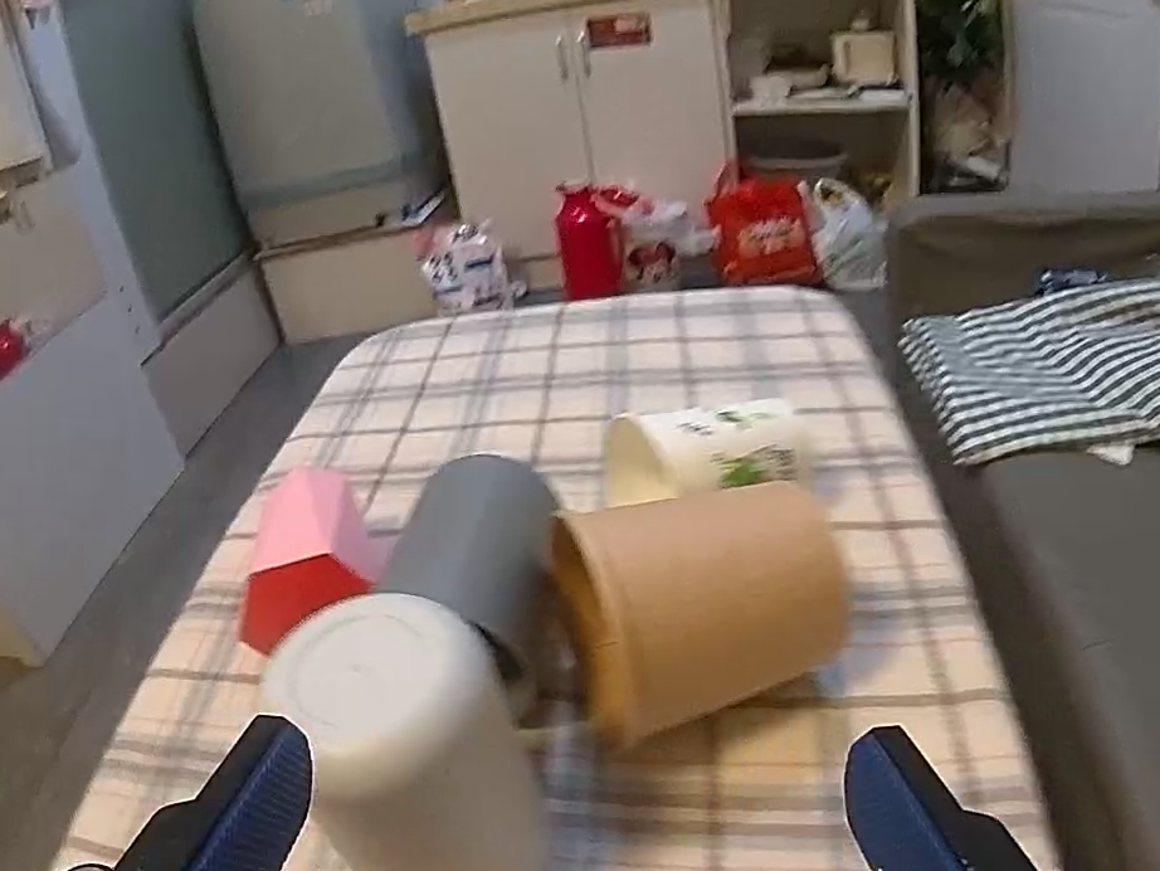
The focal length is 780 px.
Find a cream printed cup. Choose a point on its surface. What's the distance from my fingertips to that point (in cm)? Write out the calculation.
Where the fingertips would meet: pixel (588, 731), depth ≈ 12.9 cm
Cream printed cup: pixel (713, 448), depth ≈ 32.7 cm
Forward = object depth − fingertip depth = 32.7 − 12.9 = 19.8 cm
Right of the fingertips ≈ 5.5 cm
Down from the fingertips ≈ -6.6 cm
Distance = √(forward² + right² + down²) = √(19.8² + 5.5² + (-6.6)²) = 21.6 cm
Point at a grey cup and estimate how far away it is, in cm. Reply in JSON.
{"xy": [476, 554], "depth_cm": 28.4}
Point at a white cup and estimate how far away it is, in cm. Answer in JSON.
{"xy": [418, 754], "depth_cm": 18.1}
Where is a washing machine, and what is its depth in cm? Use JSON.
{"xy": [318, 63], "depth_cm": 154.3}
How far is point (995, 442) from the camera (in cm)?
70.4
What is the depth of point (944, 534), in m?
0.344
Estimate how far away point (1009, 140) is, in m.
1.718
